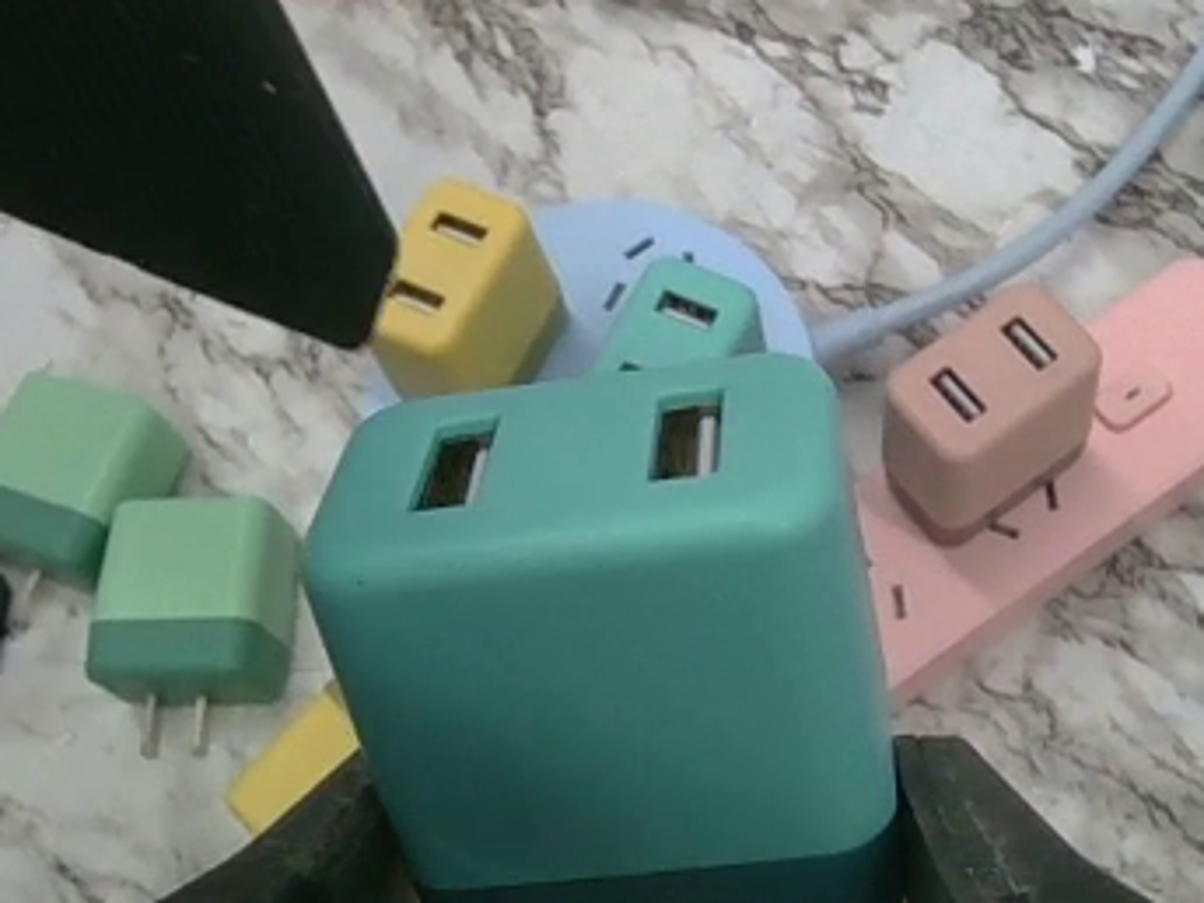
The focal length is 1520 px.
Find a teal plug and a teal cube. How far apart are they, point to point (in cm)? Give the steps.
Teal plug: pixel (589, 596), depth: about 10.6 cm
Teal cube: pixel (208, 561), depth: about 35.6 cm
Gap across the image: about 11.4 cm
Depth gap = 35.6 - 10.6 = 25.0 cm
Distance = sqrt(gap across the image^2 + depth gap^2) = sqrt(11.4^2 + 25.0^2) = 27.5 cm
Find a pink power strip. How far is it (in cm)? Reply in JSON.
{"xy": [1195, 362], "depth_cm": 34.5}
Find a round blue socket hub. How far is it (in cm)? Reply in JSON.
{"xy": [579, 239], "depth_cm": 37.1}
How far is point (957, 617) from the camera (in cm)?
33.0
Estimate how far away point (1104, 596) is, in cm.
35.7
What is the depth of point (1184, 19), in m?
0.410
